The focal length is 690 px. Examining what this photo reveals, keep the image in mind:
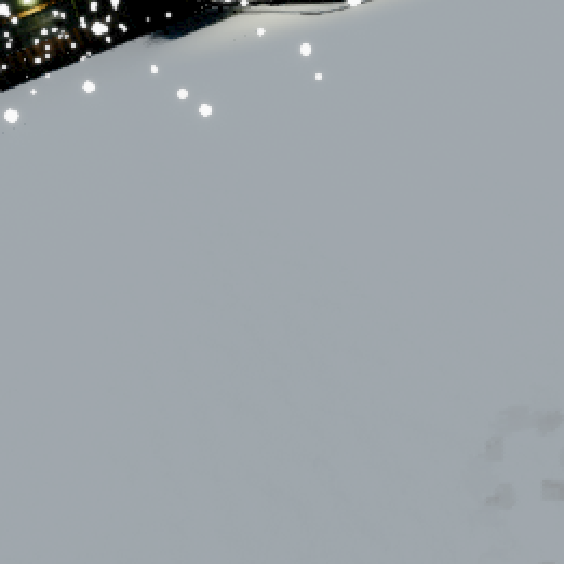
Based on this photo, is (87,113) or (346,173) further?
(87,113)

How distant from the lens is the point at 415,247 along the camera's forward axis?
429 cm

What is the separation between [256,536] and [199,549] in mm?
227

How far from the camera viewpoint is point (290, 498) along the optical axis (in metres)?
2.85

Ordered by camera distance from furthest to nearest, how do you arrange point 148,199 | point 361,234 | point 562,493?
point 148,199, point 361,234, point 562,493

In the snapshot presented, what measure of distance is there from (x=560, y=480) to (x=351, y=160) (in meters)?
3.86

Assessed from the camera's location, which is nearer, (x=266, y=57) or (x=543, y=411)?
(x=543, y=411)

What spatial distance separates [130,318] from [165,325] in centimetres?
37

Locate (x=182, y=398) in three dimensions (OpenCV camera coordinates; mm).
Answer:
(-532, 587, 3664)

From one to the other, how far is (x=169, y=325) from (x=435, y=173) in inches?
88.7

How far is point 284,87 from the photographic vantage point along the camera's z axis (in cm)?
958

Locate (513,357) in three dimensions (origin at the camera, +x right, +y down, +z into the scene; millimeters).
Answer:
(979, 302, 3159)

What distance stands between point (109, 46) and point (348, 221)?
3397 centimetres

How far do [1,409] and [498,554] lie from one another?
296 cm

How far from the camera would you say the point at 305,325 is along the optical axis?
3919mm

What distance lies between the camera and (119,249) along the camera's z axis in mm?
5953

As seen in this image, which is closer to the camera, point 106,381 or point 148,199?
point 106,381

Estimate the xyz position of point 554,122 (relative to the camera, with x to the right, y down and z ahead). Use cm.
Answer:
(201, -123, 529)

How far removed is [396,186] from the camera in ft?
16.9

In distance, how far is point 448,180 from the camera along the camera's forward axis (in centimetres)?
498

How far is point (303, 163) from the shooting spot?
6359 millimetres

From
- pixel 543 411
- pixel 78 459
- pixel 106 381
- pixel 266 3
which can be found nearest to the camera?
pixel 543 411

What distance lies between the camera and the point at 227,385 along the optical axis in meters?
3.65
